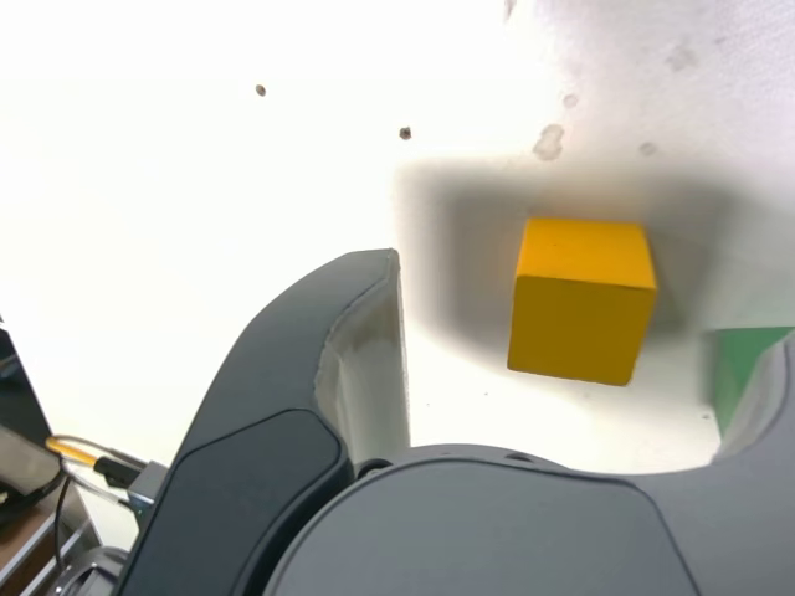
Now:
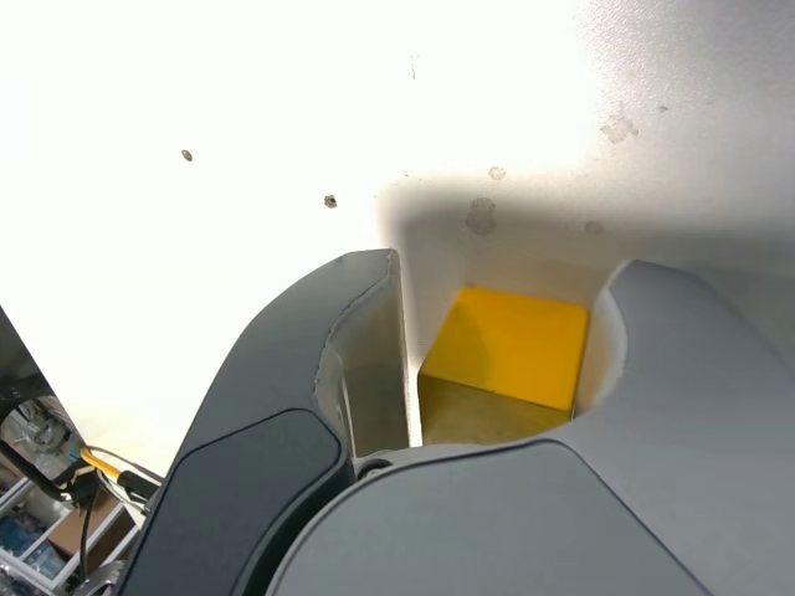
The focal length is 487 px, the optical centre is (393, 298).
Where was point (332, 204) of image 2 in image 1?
[407, 136]
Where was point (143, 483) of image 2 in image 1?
[122, 469]
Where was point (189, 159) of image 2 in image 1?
[262, 94]
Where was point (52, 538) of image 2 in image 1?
out of view
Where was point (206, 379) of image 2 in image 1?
[227, 336]
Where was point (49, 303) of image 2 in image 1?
[50, 264]
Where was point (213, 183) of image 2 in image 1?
[283, 118]
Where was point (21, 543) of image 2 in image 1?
out of view
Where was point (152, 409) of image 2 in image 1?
[151, 379]
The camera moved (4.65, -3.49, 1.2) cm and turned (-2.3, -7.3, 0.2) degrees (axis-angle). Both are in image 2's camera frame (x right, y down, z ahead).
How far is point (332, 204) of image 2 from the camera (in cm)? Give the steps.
In image 1: (407, 136)
Lens distortion: small
Without the rotation = (407, 136) rotated by (2.3, 7.3, -0.2) degrees = (470, 112)
Parallax in x = 470 - 332 = 138 px
Pixels from centre = 470 - 393 = 77 px
Depth = (focal length * move right - pixels from centre * move ahead) / parallax = (487 * 4.65 - 77 * 1.2) / 138 = (2264.55 - 92.4) / 138 = 2172.15 / 138 = 15.7 cm
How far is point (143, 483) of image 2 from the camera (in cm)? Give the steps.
In image 1: (122, 469)
Lens distortion: small
Without the rotation = (122, 469) rotated by (2.3, 7.3, -0.2) degrees = (202, 439)
Parallax in x = 202 - 143 = 59 px
Pixels from centre = 202 - 393 = -191 px
Depth = (focal length * move right - pixels from centre * move ahead) / parallax = (487 * 4.65 - (-191) * 1.2) / 59 = (2264.55 - (-229.2)) / 59 = 2493.75 / 59 = 42.3 cm
